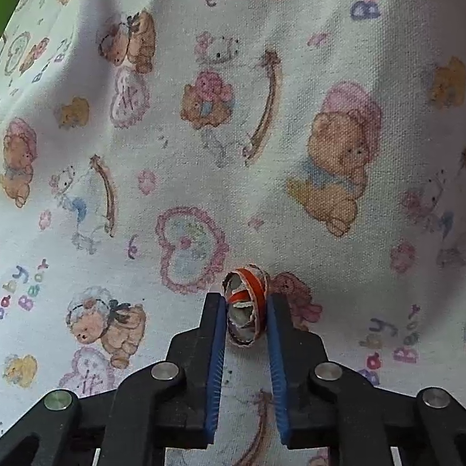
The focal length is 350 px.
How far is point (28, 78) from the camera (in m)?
0.156
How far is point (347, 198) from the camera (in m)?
0.110
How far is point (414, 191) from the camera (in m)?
0.100
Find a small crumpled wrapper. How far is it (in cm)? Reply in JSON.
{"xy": [245, 305], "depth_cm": 12.2}
